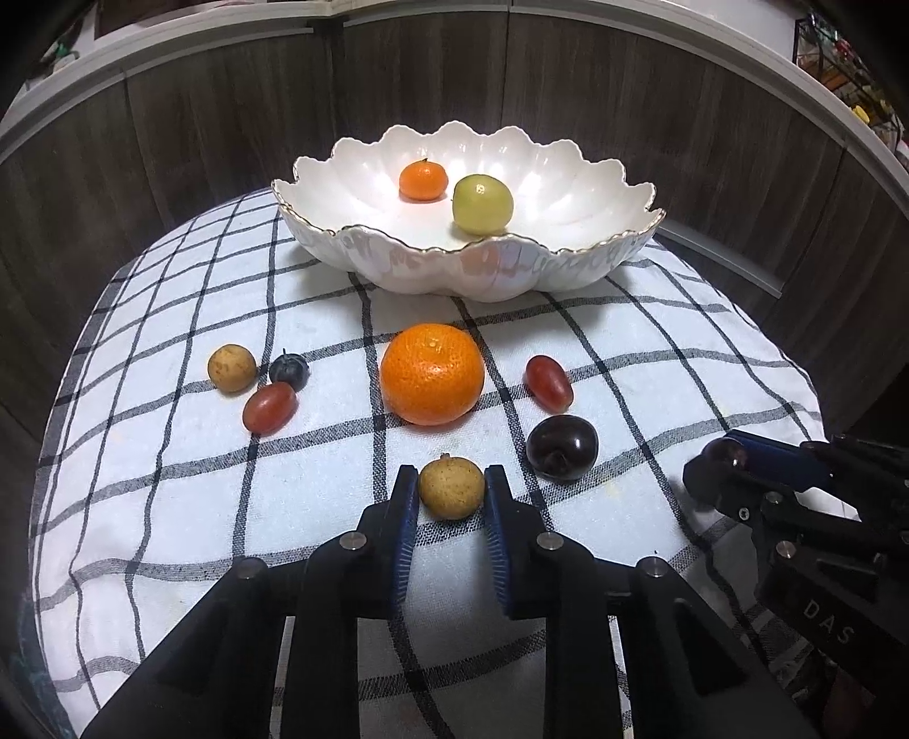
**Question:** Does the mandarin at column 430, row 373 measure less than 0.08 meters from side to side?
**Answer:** yes

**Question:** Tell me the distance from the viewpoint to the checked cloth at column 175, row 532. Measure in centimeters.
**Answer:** 11.0 centimeters

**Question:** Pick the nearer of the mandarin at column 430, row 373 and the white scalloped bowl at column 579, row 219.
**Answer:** the mandarin

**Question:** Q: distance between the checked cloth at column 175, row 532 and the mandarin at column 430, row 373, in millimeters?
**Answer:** 138 millimeters

